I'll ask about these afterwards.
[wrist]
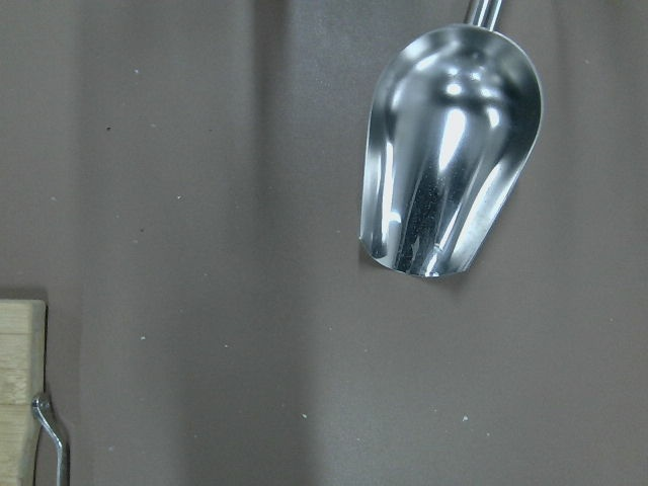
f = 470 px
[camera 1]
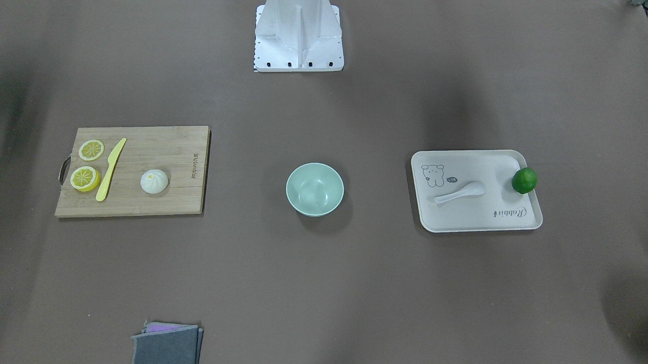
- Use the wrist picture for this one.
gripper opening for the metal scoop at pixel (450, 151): 9.4 cm.
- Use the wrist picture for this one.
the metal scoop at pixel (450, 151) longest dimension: 14.9 cm.
